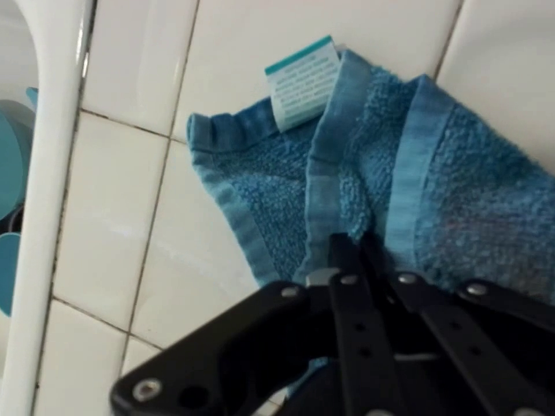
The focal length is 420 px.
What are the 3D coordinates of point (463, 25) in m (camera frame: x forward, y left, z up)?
(0.159, -0.070, 0.069)

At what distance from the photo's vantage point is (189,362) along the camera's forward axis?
0.304ft

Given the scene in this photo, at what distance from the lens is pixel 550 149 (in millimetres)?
156

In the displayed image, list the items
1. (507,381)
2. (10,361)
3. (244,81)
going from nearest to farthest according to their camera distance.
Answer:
(507,381) < (244,81) < (10,361)

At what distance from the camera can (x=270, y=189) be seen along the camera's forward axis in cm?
17.2

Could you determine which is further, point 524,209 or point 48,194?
point 48,194

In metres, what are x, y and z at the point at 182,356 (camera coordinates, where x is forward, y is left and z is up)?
(0.095, 0.021, -0.033)

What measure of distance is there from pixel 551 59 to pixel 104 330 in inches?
9.85

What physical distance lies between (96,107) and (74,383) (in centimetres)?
16.6

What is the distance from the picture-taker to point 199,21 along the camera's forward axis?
196 mm

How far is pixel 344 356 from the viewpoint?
8.7 centimetres

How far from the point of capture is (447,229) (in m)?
0.147

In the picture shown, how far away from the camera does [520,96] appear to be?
0.157 metres

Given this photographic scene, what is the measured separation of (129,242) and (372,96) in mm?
146

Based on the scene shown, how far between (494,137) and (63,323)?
248mm

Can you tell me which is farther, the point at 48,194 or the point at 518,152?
the point at 48,194

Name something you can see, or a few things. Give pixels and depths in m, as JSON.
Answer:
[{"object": "sink", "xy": [61, 58], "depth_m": 0.223}, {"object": "blue terry cloth", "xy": [278, 190], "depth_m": 0.172}, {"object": "white tiled counter", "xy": [109, 208], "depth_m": 0.229}]

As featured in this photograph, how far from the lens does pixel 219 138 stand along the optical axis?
18.1 centimetres
